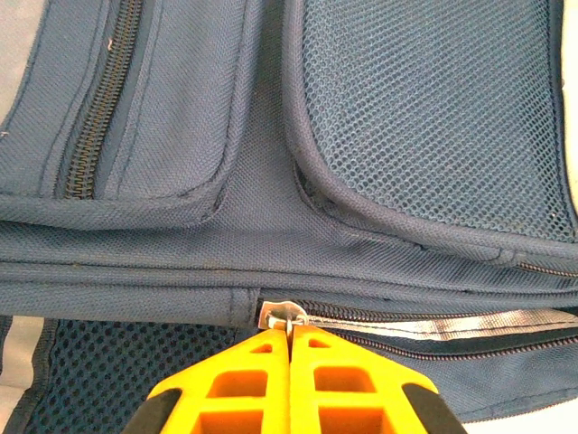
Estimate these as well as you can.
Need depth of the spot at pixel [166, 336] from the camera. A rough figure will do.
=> 122 mm.
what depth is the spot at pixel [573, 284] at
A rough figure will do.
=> 116 mm.
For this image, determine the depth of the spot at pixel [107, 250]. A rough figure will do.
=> 97 mm.
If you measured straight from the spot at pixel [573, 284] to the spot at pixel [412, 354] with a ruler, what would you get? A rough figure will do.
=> 58 mm.
